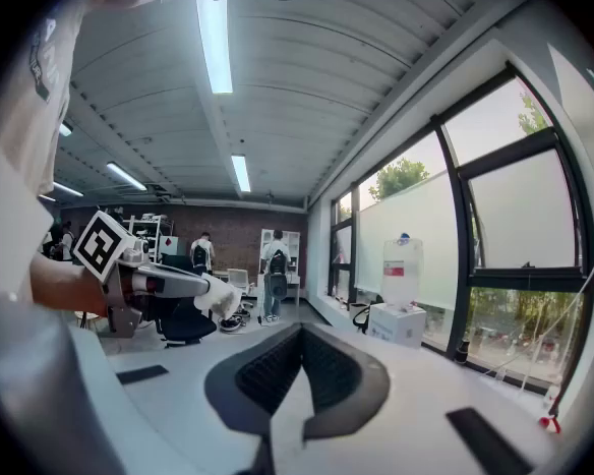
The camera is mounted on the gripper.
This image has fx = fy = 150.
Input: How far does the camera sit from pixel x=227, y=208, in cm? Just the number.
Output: 414.7
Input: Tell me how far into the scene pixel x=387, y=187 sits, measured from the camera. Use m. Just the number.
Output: 1.893
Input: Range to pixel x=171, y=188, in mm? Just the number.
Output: 3483
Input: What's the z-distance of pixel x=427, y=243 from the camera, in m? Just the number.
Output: 1.225
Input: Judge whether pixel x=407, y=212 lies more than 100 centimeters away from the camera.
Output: Yep.
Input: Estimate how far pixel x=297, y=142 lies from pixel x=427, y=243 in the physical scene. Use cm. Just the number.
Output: 221.4
